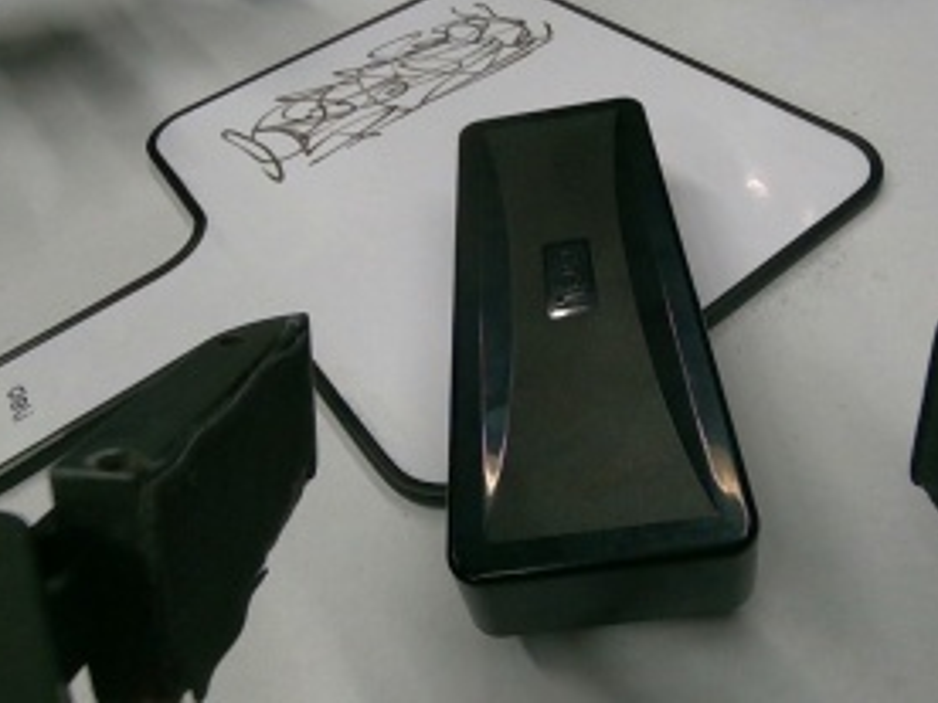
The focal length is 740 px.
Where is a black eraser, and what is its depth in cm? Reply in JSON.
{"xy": [589, 361], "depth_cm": 13.8}
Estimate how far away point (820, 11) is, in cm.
26.9
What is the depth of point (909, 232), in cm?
19.1
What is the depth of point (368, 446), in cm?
16.7
